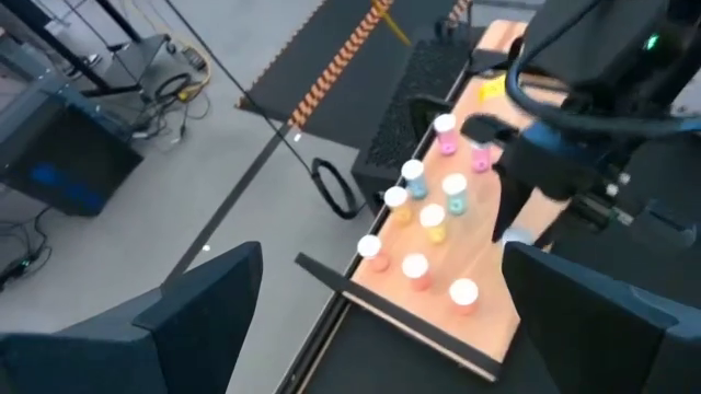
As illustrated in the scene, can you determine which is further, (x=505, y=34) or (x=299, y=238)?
(x=299, y=238)

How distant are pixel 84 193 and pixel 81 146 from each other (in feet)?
0.891

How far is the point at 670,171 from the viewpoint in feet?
1.511

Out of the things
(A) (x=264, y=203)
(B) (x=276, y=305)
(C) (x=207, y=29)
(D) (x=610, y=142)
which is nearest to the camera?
(D) (x=610, y=142)

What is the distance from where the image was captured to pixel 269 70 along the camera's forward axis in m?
2.273

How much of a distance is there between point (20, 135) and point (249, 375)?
1682 mm

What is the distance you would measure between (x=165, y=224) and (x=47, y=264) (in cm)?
78.5

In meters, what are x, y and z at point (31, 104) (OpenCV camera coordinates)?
(-1.662, -0.496, 1.812)

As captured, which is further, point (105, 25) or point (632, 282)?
point (105, 25)

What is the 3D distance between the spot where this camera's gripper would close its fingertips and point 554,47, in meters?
0.177

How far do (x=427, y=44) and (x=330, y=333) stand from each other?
3.198 feet

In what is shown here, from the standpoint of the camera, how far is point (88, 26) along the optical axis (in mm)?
2694

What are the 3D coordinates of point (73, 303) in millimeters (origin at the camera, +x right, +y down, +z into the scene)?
(-1422, 527, 1785)

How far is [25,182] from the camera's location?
175.6 cm

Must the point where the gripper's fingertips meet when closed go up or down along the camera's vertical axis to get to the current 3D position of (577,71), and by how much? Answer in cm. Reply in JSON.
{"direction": "up", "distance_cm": 9.1}

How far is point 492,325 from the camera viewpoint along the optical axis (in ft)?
1.280

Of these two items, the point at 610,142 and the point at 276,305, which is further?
the point at 276,305

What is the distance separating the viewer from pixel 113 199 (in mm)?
2109

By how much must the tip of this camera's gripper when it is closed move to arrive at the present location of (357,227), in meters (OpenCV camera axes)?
(0.009, 0.097, 1.435)

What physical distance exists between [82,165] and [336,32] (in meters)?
1.687

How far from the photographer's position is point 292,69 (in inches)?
86.95

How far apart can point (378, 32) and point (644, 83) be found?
7.001ft

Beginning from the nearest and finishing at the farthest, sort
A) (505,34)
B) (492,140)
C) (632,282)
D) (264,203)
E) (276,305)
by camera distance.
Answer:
(492,140) → (632,282) → (505,34) → (276,305) → (264,203)

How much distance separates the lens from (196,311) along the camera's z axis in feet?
0.226

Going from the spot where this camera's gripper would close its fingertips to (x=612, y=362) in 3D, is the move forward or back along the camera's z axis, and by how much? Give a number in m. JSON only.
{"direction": "back", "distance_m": 0.041}

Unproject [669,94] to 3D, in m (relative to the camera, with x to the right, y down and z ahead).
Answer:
(0.209, -0.070, 0.232)

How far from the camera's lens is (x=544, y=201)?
1.441 feet
